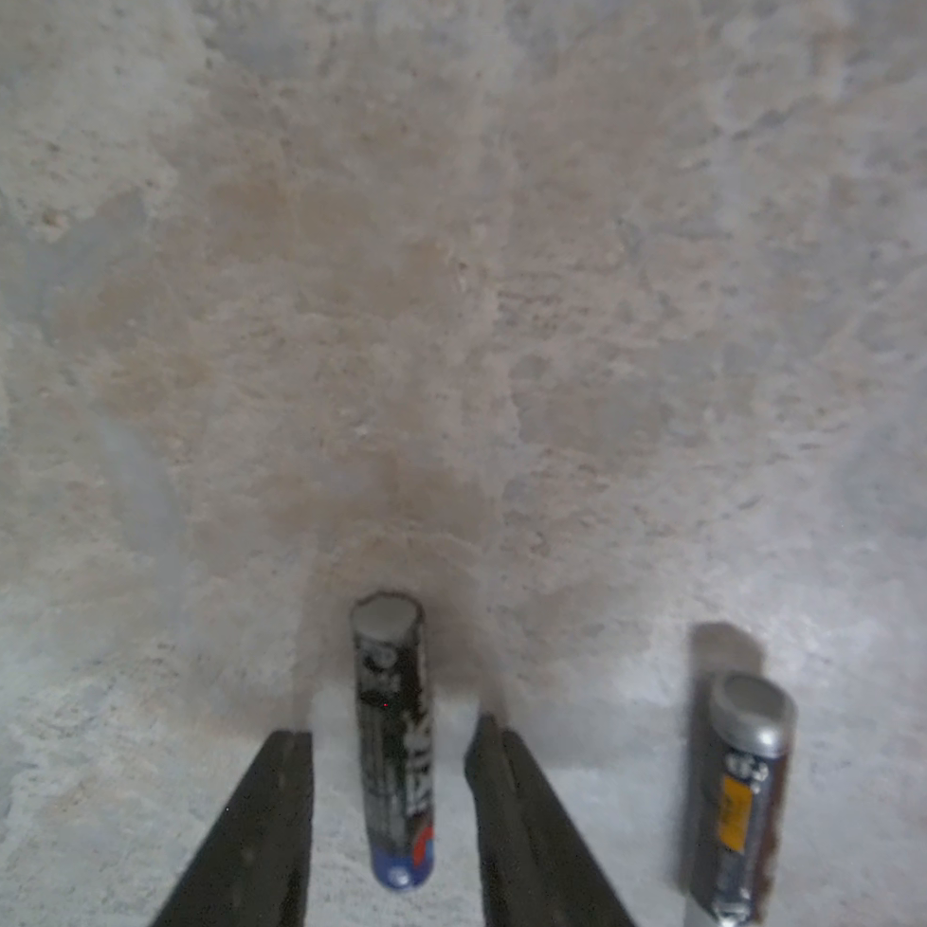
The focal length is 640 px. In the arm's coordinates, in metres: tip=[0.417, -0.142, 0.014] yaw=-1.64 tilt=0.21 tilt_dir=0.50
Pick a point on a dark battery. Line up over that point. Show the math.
Dark battery: pixel (387, 619)
Spot straight below the gripper: (401, 745)
Gap right in the image: about -0.002 m
Gap up in the image: about 0.023 m
Image right, in the arm's axes = (cos(yaw), sin(yaw)) = (cos(-1.64), sin(-1.64)) = (-0.069, -0.998)
Image up, in the arm's axes = (-sin(yaw), cos(yaw)) = (0.998, -0.069)
Move = gap right * image right + gap up * image up = -0.002 * (-0.069, -0.998) + 0.023 * (0.998, -0.069) = (0.023, 0.000) m
New position = tip + move = (0.417, -0.142) + (0.023, 0.000) = (0.440, -0.142) m
Distance to move = sqrt(0.023^2 + 0.000^2) = 0.023 m
Lined up before moving (within 0.02 m)? 0.023 >= 0.02, so no
